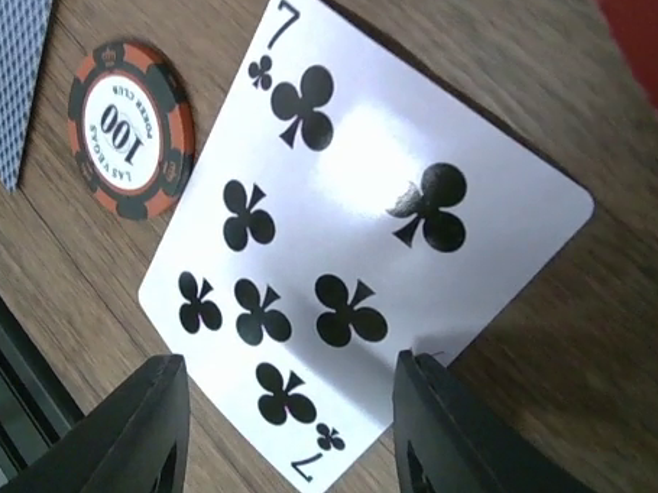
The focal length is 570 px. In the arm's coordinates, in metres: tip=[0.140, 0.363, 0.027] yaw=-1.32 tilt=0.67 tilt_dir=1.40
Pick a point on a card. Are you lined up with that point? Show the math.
Card: pixel (360, 220)
Spot straight below the gripper: (330, 358)
Gap right in the picture: about 0.007 m
Gap up in the picture: about 0.027 m
Picture right, in the arm's axes = (cos(yaw), sin(yaw)) = (cos(-1.32), sin(-1.32)) = (0.248, -0.969)
Picture up, in the arm's axes = (-sin(yaw), cos(yaw)) = (0.969, 0.248)
Move = gap right * picture right + gap up * picture up = 0.007 * (0.248, -0.969) + 0.027 * (0.969, 0.248) = (0.028, 0.000) m
Goal = tip + move = (0.140, 0.363) + (0.028, 0.000) = (0.168, 0.363) m
Distance to move = sqrt(0.028^2 + 0.000^2) = 0.028 m
Lined up (within 0.02 m)? 0.028 >= 0.02, so no
